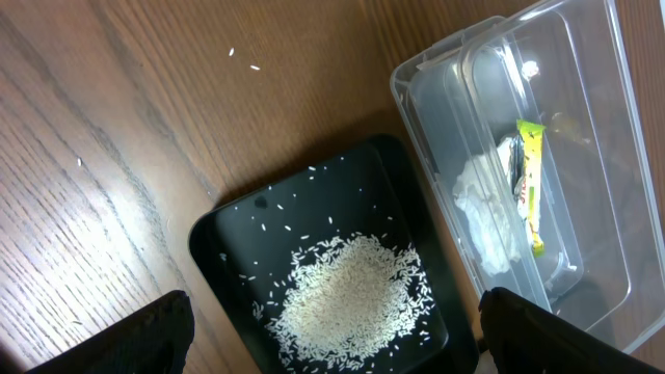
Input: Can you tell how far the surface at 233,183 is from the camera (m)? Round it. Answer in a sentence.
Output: It's about 0.29 meters away.
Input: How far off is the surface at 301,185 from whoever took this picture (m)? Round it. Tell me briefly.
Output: 0.30 meters, roughly.
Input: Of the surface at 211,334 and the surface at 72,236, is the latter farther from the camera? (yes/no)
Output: No
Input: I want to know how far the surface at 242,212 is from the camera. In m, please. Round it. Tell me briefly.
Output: Maybe 0.29 meters.
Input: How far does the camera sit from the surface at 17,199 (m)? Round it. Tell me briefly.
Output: 0.25 meters.
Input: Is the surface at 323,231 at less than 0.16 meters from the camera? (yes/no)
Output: No
